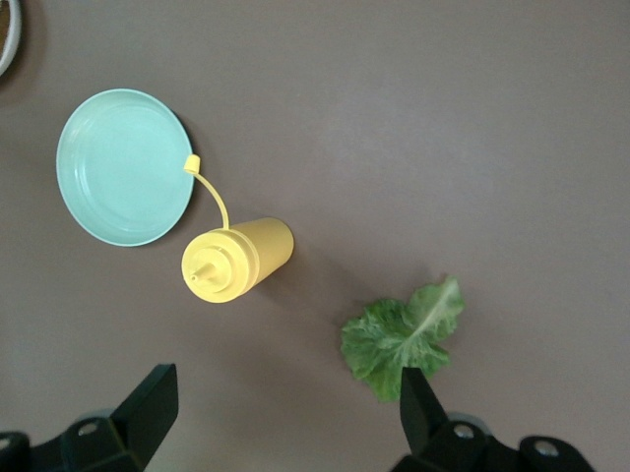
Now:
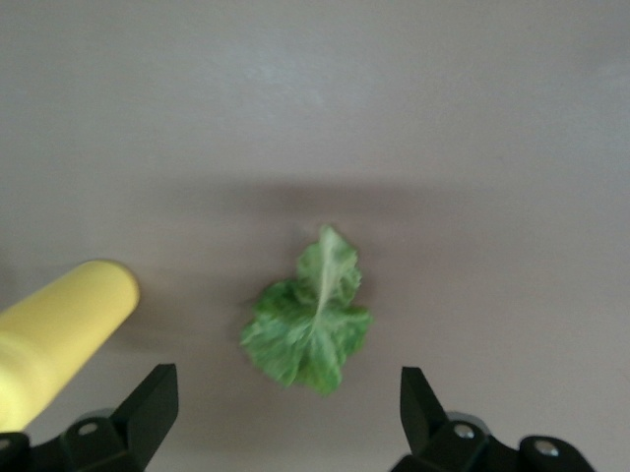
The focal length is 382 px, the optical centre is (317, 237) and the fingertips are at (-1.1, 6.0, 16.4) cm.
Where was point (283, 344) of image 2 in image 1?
[371, 346]
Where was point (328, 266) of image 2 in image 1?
[439, 306]
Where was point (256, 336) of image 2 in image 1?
[356, 329]
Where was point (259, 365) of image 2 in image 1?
[344, 352]
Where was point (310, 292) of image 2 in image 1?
[413, 318]
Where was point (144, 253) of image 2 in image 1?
[311, 229]
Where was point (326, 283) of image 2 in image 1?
[430, 317]
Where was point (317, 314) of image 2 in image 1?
[411, 336]
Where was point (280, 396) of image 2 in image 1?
[346, 385]
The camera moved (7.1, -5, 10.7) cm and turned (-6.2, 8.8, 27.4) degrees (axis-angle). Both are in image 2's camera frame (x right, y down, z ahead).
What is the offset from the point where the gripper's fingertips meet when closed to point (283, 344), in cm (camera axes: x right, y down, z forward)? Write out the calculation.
Match in image 1: (371, 346)
Lens distortion: small
Corrected for the turn = (371, 346) rotated by (6.2, -8.8, -27.4) degrees = (346, 280)
Disparity in y = 280 − 344 = -64 px
Pixels from centre = 280 − 237 = 43 px
Depth = (focal length × move down − pixels from centre × move ahead) ÷ disparity = (382 × (-5) − 43 × 10.7) ÷ (-64) = (-1910 − 460.1) ÷ (-64) = -2370.1 ÷ (-64) = 37.0 cm
Right of the camera = (x − centre x) × depth ÷ focal length = (283 − 317) × 37.0 ÷ 382 = -3.3 cm
Down from the camera = (y − centre y) × depth ÷ focal length = (344 − 237) × 37.0 ÷ 382 = 10.4 cm
Offset = (right, down, depth) − fingertips = (-3.3, 10.4, 37.0) − (-1.1, 6.0, 16.4) = (-2.2, 4.4, 20.6) cm
Would closing now pinch that exact spot? no
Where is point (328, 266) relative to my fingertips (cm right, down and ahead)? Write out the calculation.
Match in image 1: (439, 306)
Lens distortion: small
Corrected for the turn = (439, 306) rotated by (6.2, -8.8, -27.4) degrees = (386, 216)
Disparity in x = 386 − 328 = 58 px
Pixels from centre = 386 − 317 = 69 px
Depth = (focal length × move right − pixels from centre × move ahead) ÷ disparity = (382 × 7.1 − 69 × 10.7) ÷ 58 = (2712.2 − 738.3) ÷ 58 = 1973.9 ÷ 58 = 34.0 cm
Right of the camera = (x − centre x) × depth ÷ focal length = (328 − 317) × 34.0 ÷ 382 = 1.0 cm
Down from the camera = (y − centre y) × depth ÷ focal length = (266 − 237) × 34.0 ÷ 382 = 2.6 cm
Offset = (right, down, depth) − fingertips = (1.0, 2.6, 34.0) − (-1.1, 6.0, 16.4) = (2.1, -3.4, 17.6) cm
Would closing now pinch that exact spot? no
